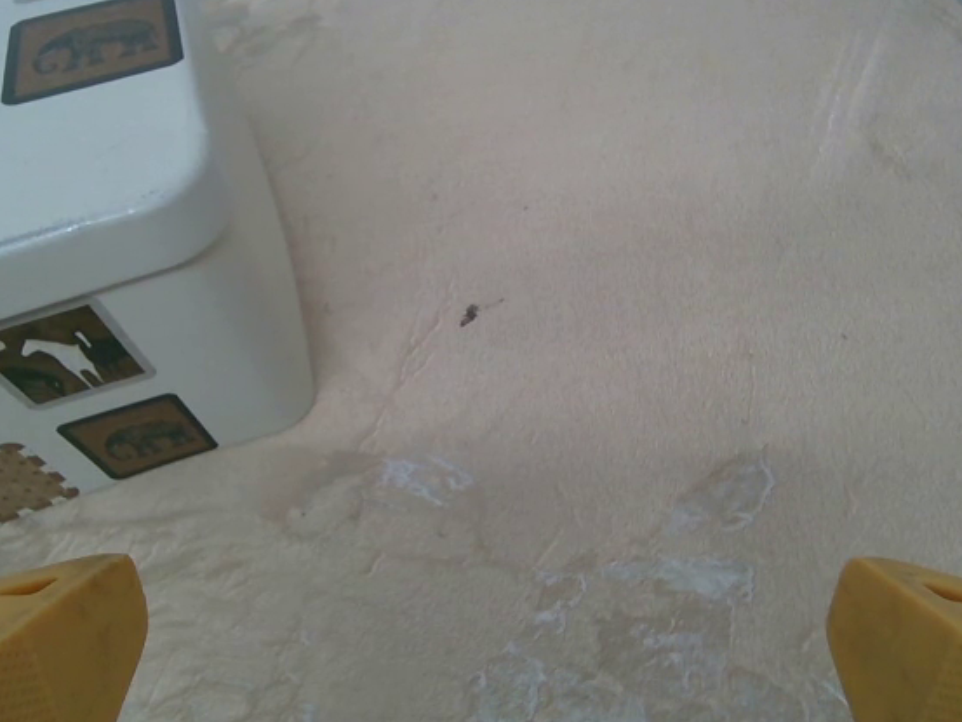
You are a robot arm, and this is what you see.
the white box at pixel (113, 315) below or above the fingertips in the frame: above
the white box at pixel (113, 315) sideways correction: left: 3 in
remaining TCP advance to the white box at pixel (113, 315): 2 in
